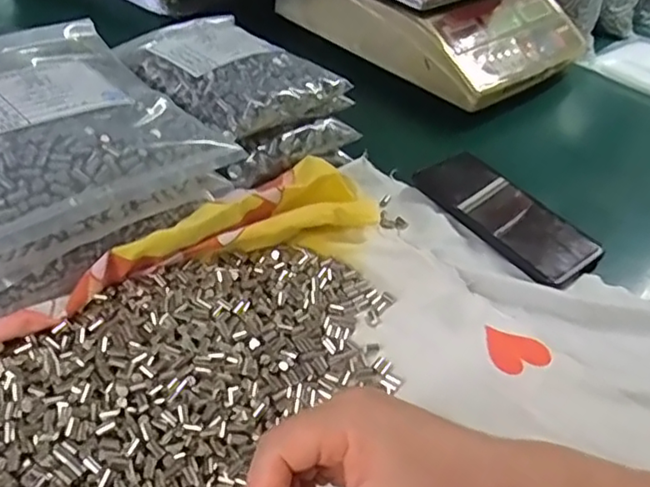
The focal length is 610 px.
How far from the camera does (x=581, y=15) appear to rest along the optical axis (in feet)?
2.793

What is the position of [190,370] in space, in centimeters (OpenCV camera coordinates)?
(-8.1, 7.6, 36.7)

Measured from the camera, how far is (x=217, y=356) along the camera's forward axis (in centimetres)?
38.0

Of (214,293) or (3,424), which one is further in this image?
(214,293)

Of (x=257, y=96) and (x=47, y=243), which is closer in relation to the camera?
(x=47, y=243)

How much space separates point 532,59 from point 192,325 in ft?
1.798

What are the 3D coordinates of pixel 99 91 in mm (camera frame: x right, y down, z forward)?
(-157, -106, 426)

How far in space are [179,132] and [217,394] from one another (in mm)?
181

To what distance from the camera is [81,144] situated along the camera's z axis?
37.9 centimetres

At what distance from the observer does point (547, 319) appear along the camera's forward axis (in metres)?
0.452

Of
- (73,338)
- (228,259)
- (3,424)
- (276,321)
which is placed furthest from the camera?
(228,259)

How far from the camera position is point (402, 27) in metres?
0.670

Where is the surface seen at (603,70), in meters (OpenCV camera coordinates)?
(0.372, -0.231, 0.813)

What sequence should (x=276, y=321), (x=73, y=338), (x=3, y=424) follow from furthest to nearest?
1. (x=276, y=321)
2. (x=73, y=338)
3. (x=3, y=424)

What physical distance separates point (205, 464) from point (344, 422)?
0.390 feet

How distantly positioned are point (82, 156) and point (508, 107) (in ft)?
1.779

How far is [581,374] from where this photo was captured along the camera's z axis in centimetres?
41.4

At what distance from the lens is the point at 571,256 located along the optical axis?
501 millimetres

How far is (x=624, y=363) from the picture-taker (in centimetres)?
42.7

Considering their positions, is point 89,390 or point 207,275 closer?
point 89,390

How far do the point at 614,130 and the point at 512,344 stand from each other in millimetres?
510

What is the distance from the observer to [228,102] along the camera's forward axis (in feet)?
1.535
